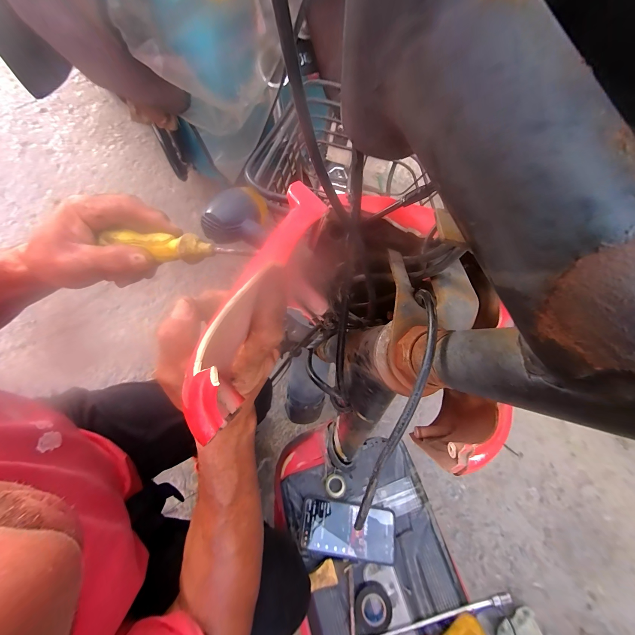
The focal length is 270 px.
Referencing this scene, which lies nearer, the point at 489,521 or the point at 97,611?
the point at 97,611

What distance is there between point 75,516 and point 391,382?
30.6 cm

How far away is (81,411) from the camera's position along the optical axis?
1.496 ft

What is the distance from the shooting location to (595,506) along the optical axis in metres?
0.867

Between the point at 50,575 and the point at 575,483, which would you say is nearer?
the point at 50,575

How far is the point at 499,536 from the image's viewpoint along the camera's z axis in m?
0.817

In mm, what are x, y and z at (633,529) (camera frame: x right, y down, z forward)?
(973, 653, 840)

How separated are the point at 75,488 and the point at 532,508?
117.1 centimetres

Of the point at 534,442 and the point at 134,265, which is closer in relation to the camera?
the point at 134,265

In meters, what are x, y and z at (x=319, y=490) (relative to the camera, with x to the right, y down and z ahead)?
(0.003, 0.320, 0.504)

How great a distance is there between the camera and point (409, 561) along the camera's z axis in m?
0.475

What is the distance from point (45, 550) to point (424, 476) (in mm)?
916

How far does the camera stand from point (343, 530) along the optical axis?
478 mm

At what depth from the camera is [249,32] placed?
48.8 centimetres

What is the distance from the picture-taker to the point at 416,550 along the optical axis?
48.4cm

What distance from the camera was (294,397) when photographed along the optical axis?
628 millimetres

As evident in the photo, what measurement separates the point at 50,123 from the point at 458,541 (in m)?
2.656

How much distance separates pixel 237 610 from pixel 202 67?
2.731ft

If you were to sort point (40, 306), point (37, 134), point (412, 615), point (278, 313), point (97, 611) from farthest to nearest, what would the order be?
point (37, 134) → point (40, 306) → point (412, 615) → point (97, 611) → point (278, 313)

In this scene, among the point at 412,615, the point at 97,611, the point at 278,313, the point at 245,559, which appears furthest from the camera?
the point at 412,615

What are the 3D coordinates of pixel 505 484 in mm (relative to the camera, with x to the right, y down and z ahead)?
(604, 536, 876)

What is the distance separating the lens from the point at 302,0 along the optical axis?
1.490ft
